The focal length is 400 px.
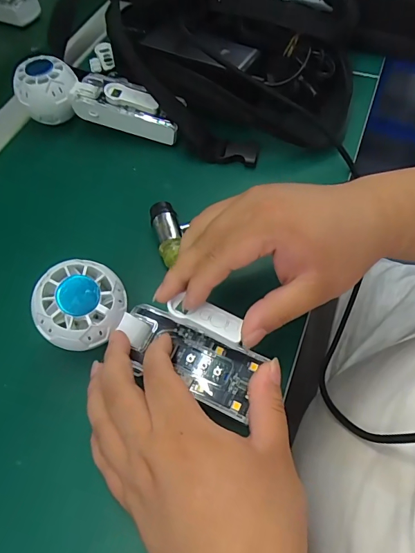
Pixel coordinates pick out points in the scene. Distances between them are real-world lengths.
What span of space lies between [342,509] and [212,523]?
0.382 feet

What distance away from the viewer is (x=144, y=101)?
39.6 cm

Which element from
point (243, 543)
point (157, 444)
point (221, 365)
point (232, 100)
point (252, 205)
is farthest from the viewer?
point (232, 100)

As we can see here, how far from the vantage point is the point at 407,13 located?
0.428 m

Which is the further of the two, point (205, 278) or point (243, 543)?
point (205, 278)

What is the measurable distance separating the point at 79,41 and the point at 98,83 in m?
0.177

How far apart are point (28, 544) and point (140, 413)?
13.1cm

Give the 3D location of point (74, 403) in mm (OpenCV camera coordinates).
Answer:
(-104, 100, 315)

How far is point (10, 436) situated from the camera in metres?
0.314

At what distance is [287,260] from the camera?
0.795 feet

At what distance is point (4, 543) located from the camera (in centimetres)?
26.1

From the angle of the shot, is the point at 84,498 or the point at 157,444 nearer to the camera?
the point at 157,444

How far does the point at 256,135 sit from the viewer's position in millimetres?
403

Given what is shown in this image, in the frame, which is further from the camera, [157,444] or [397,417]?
[397,417]

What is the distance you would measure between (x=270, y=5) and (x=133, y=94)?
16.9cm

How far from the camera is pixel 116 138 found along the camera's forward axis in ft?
1.374

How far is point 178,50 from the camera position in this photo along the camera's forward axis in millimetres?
401

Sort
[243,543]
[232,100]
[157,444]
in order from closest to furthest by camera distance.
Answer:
[243,543] < [157,444] < [232,100]

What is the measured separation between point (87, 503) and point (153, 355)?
4.95 inches

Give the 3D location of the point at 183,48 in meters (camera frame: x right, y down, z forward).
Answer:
(-0.024, -0.226, 0.397)

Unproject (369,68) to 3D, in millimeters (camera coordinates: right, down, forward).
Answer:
(188, -241, 466)

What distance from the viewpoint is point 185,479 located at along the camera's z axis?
0.667ft

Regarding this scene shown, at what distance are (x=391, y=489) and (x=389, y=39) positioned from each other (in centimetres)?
45.9
